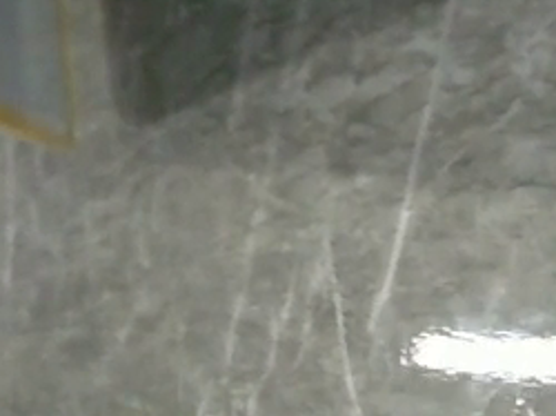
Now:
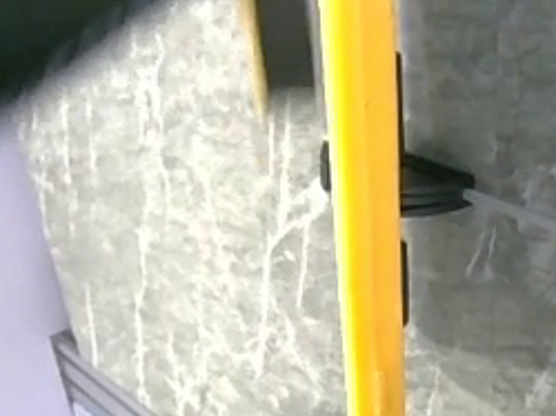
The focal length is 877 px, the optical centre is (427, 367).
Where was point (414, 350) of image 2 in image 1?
[136, 145]
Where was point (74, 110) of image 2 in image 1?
out of view
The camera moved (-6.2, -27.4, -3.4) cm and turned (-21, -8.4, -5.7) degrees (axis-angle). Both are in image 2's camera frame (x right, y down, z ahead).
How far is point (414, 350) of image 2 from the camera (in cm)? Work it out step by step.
Match in image 1: (136, 145)
Lens distortion: small
Without the rotation = (136, 145) rotated by (21, 8.4, 5.7) degrees = (278, -262)
Parallax in y = -262 − 350 = -612 px
Pixels from centre = -262 − 367 = -629 px
Depth = (focal length × move down − pixels from centre × move ahead) / parallax = (877 × (-27.4) − (-629) × (-3.4)) / (-612) = (-24029.8 − 2138.6) / (-612) = -26168.4 / (-612) = 42.8 cm
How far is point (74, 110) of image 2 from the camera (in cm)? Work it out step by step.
Match in image 1: out of view, so can't triangulate
Estimated depth ≈ 59.5 cm
